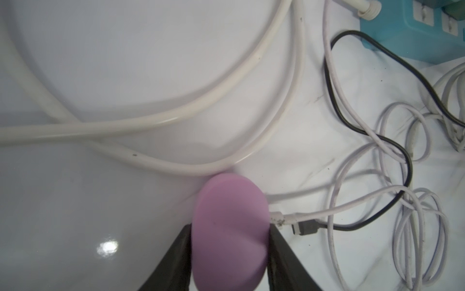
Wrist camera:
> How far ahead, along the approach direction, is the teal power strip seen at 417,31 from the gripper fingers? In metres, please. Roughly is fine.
Approximately 0.10 m.
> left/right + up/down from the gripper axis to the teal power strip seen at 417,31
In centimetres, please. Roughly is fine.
16 cm to the right; 10 cm up.
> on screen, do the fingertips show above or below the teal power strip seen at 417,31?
Below.
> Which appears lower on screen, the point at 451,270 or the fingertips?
The point at 451,270.
